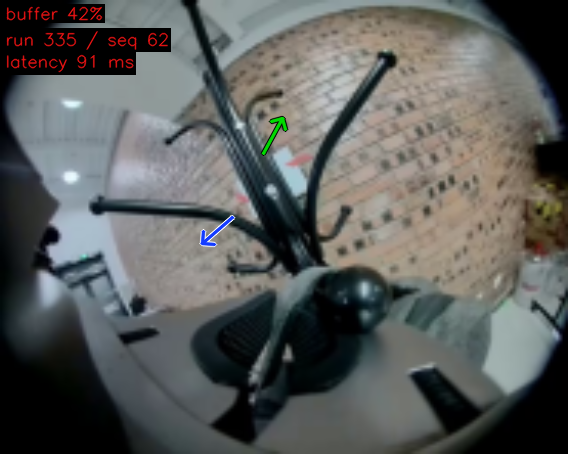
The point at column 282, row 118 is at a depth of 51.7 cm.
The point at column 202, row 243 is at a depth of 88.1 cm.
